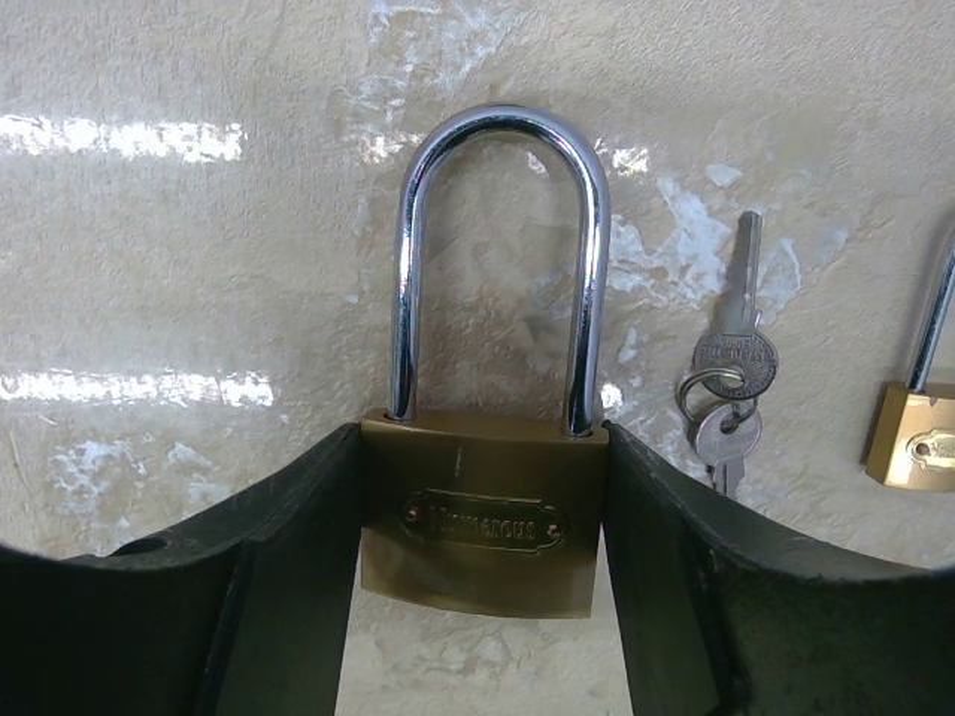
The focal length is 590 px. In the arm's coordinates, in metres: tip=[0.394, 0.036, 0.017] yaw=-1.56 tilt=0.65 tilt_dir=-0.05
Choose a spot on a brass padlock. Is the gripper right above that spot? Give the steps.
Brass padlock: pixel (485, 503)
Spot straight below the gripper: (483, 437)
Gap right in the picture ≈ -0.001 m
Gap up in the picture ≈ -0.008 m
Picture right, in the arm's axes = (cos(yaw), sin(yaw)) = (cos(-1.56), sin(-1.56)) = (0.011, -1.000)
Picture up, in the arm's axes = (-sin(yaw), cos(yaw)) = (1.000, 0.011)
Move = gap right * picture right + gap up * picture up = -0.001 * (0.011, -1.000) + (-0.008) * (1.000, 0.011) = (-0.008, 0.001) m
New position = tip + move = (0.394, 0.036) + (-0.008, 0.001) = (0.386, 0.037) m
Length of the move = sqrt((-0.008)^2 + 0.001^2) = 0.008 m
Lined up (within 0.02 m)? 0.008 < 0.02, so yes
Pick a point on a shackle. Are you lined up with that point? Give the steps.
Shackle: pixel (485, 118)
Spot straight below the gripper: (483, 437)
Gap right in the picture ≈ 0.000 m
Gap up in the picture ≈ 0.075 m
Picture right, in the arm's axes = (cos(yaw), sin(yaw)) = (cos(-1.56), sin(-1.56)) = (0.011, -1.000)
Picture up, in the arm's axes = (-sin(yaw), cos(yaw)) = (1.000, 0.011)
Move = gap right * picture right + gap up * picture up = 0.000 * (0.011, -1.000) + 0.075 * (1.000, 0.011) = (0.075, 0.001) m
New position = tip + move = (0.394, 0.036) + (0.075, 0.001) = (0.469, 0.037) m
Length of the move = sqrt(0.075^2 + 0.001^2) = 0.075 m
Lined up (within 0.02 m)? 0.075 >= 0.02, so no
